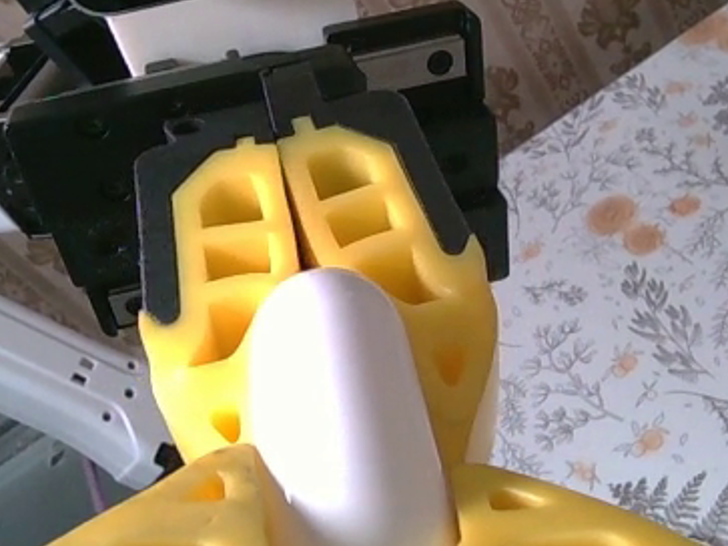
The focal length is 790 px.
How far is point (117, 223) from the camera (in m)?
0.170
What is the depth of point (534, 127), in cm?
81.2
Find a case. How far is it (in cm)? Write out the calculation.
Position in the image: (349, 424)
Opposite edges: (277, 488), (442, 470)
Apparent span = √((442 − 277)² + (488 − 470)²) = 166 px
True span ≈ 1.8 cm
Depth = focal length × true span / apparent span = 790 × 1.8 / 166 = 8.6 cm
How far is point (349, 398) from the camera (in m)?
0.090
